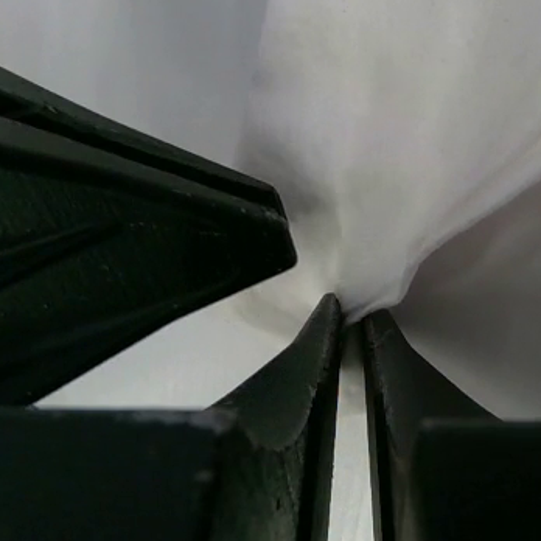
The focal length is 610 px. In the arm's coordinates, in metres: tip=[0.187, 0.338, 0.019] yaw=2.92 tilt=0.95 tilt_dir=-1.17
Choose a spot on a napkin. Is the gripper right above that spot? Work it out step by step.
Napkin: pixel (439, 72)
Where the gripper would land: (351, 315)
Error right in the image: about 0.024 m
Error up in the image: about 0.057 m
Image right, in the arm's axes = (cos(yaw), sin(yaw)) = (cos(2.92), sin(2.92)) = (-0.976, 0.220)
Image up, in the arm's axes = (-sin(yaw), cos(yaw)) = (-0.220, -0.976)
Move = error right * image right + error up * image up = 0.024 * (-0.976, 0.220) + 0.057 * (-0.220, -0.976) = (-0.036, -0.050) m
New position = tip + move = (0.187, 0.338) + (-0.036, -0.050) = (0.151, 0.288) m
Length of the move = sqrt((-0.036)^2 + (-0.050)^2) = 0.062 m
Lined up (within 0.02 m)? 0.062 >= 0.02, so no
